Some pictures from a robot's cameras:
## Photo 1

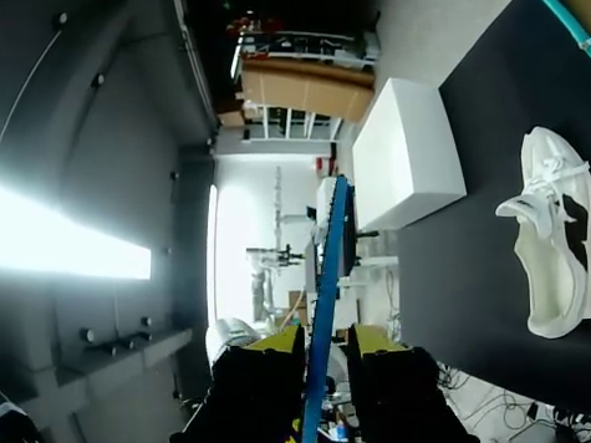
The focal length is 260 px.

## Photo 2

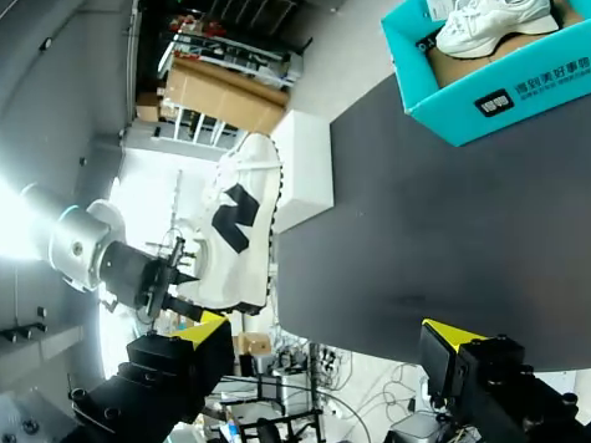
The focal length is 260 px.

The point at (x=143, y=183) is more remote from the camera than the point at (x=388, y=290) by 384 centimeters.
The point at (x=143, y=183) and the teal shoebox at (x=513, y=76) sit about 525 centimeters from each other.
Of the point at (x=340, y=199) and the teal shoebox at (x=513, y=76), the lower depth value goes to the teal shoebox at (x=513, y=76).
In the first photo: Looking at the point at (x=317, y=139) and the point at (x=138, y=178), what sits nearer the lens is the point at (x=138, y=178).
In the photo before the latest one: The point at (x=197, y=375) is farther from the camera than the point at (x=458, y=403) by 308 centimeters.
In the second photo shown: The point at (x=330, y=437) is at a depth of 165 centimeters.
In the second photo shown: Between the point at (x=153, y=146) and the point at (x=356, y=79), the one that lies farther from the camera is the point at (x=153, y=146).
